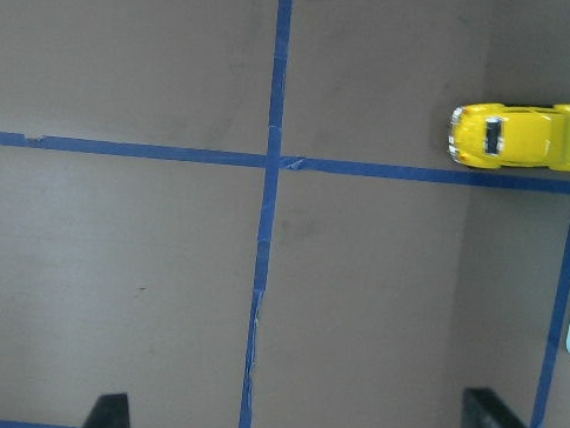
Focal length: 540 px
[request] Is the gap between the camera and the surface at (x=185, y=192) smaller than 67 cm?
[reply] yes
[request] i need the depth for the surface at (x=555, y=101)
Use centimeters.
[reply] ~41.8 cm
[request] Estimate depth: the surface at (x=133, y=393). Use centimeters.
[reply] ~44.8 cm
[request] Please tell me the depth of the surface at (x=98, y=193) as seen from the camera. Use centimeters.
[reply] ~41.6 cm
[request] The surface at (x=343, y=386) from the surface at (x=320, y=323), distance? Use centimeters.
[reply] ~5.7 cm
